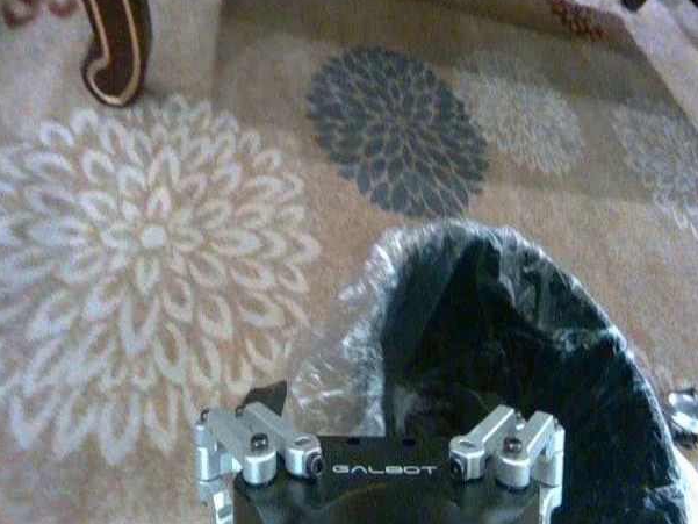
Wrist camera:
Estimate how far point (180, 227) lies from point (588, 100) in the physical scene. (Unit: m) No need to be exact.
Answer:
0.99 meters
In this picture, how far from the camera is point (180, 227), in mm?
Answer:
518 millimeters
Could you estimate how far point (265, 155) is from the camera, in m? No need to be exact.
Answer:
0.61 meters
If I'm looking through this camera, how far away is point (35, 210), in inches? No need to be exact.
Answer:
19 inches
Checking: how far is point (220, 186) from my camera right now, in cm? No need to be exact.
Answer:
56 centimeters
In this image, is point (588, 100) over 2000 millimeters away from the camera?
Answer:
nope
